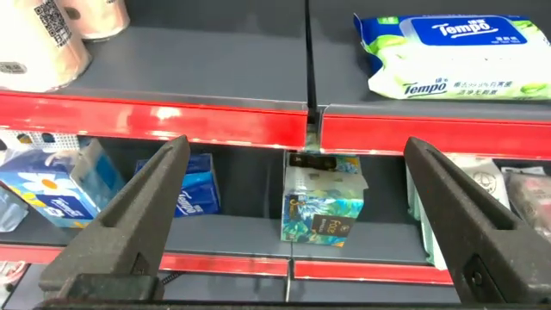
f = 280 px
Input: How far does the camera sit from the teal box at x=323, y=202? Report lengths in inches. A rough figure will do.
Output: 19 inches
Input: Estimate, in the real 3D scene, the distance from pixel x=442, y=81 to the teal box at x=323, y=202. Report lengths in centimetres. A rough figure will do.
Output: 27 centimetres
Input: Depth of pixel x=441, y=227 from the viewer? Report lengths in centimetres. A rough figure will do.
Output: 10 centimetres
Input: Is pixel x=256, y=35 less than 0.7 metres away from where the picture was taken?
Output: Yep
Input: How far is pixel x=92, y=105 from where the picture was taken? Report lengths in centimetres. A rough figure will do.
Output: 28 centimetres
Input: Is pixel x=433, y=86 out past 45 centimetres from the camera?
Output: Nope
